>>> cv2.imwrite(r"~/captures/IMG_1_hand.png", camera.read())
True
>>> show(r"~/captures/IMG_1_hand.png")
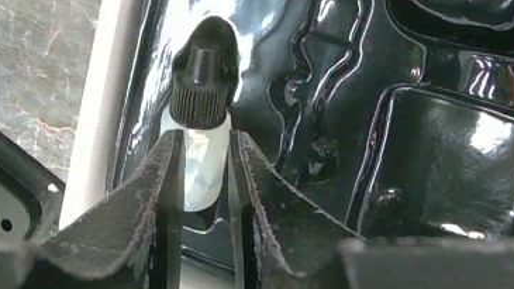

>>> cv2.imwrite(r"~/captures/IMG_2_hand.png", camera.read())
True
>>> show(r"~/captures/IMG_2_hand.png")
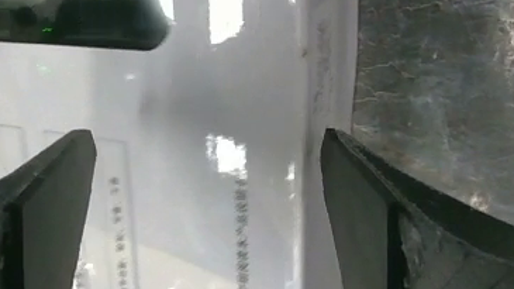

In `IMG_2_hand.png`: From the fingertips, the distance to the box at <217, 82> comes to 17 mm.
